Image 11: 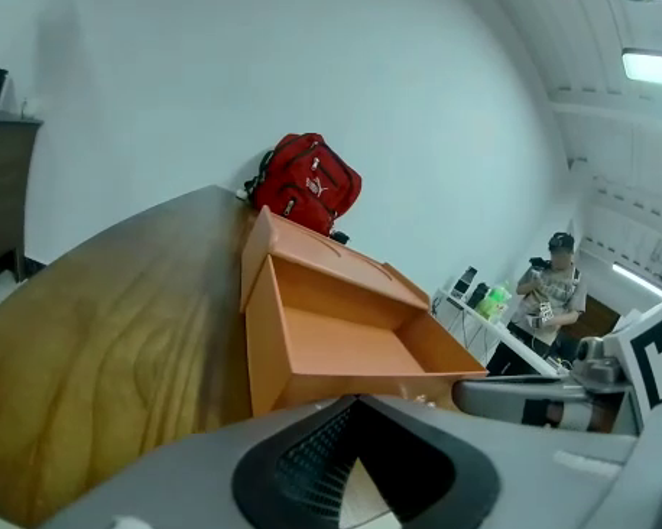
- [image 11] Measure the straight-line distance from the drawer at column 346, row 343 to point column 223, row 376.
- 13.7cm
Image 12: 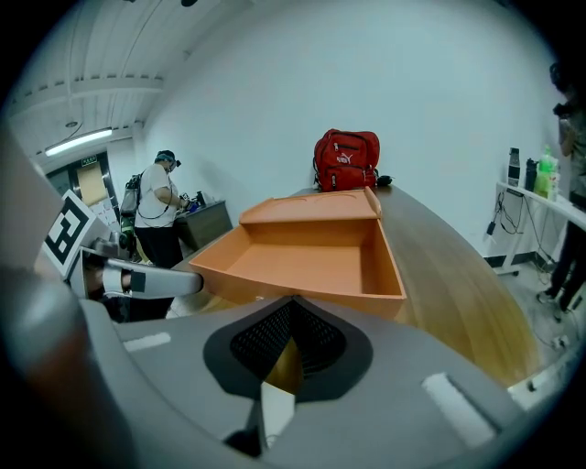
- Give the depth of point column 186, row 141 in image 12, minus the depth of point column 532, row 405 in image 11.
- 107.9cm
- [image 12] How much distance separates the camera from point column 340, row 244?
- 22.4cm
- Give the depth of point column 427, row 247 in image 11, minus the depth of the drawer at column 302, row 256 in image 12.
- 104.4cm
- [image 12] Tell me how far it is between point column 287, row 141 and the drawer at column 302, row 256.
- 92.4cm
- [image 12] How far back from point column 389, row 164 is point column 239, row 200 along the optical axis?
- 55.8cm
